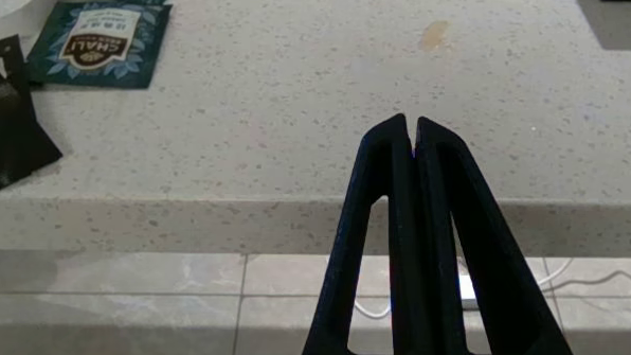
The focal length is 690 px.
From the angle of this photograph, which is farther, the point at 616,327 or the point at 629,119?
the point at 616,327

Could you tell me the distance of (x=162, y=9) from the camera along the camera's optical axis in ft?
1.433

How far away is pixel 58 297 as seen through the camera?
4.810 feet

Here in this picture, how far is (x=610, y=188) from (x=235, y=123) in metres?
0.189

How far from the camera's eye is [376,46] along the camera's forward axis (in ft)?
1.376

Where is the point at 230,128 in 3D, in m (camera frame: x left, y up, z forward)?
(0.043, 0.025, 0.357)

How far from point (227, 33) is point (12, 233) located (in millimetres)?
172

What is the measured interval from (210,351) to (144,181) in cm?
109.6

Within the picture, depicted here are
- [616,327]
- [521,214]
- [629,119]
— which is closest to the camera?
[521,214]

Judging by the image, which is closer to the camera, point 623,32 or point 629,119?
point 629,119

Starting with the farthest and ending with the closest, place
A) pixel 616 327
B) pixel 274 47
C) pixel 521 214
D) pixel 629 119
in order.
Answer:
pixel 616 327, pixel 274 47, pixel 629 119, pixel 521 214

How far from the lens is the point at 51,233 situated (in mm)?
336

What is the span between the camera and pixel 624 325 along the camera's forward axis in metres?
1.341

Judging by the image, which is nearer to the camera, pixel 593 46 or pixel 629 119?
pixel 629 119

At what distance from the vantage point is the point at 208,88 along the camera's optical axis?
0.385 m

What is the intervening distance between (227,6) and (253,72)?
0.263ft

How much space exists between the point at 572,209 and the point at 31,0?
0.331 metres

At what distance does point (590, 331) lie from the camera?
1.338m

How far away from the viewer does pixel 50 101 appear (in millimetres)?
375

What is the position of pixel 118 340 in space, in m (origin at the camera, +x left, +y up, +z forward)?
(0.388, -0.324, 1.389)

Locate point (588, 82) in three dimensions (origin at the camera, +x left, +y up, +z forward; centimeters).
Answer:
(-15.9, 5.5, 39.1)

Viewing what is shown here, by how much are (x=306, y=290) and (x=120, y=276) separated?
15.90 inches

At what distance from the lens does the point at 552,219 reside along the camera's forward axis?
32.2 cm
